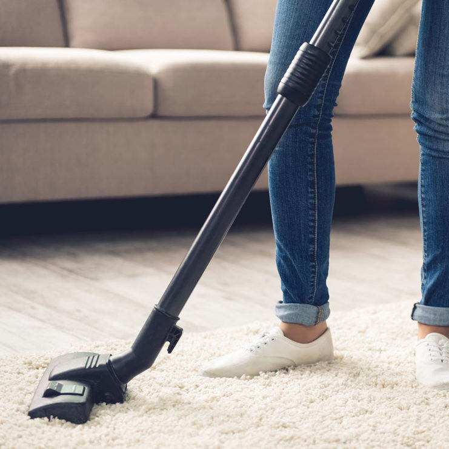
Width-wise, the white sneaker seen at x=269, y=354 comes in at 0.07 m.
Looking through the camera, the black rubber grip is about 2.08 m away.
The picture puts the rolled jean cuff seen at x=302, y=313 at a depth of 2.41 m.
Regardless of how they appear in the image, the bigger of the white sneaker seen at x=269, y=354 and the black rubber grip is the white sneaker.
